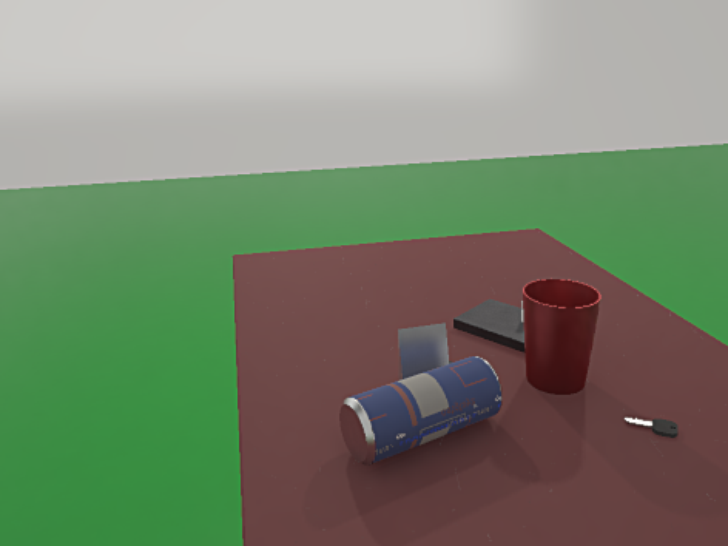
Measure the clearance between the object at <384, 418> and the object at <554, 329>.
61 millimetres.
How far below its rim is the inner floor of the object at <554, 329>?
88 millimetres.
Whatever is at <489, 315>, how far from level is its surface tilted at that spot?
0 degrees.
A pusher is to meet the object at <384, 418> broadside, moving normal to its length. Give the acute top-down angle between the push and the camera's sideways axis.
61 degrees.
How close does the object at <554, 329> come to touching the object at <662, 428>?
54 millimetres.
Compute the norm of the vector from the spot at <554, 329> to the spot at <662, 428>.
117 millimetres.
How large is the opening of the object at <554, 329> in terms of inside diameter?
67 millimetres.
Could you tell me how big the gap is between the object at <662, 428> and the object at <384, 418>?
108 millimetres.
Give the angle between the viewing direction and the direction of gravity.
69 degrees.
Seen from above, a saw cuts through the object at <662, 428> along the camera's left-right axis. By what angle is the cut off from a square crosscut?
66 degrees.
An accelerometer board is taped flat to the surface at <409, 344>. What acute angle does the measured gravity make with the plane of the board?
17 degrees.
